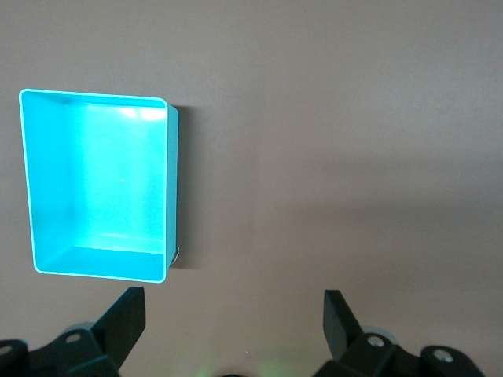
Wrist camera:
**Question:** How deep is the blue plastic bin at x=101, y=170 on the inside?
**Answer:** 10.2 centimeters

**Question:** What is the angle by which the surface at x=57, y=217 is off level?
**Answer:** 87°

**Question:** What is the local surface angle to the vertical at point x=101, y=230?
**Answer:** 90°

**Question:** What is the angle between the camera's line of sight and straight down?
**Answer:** 11°

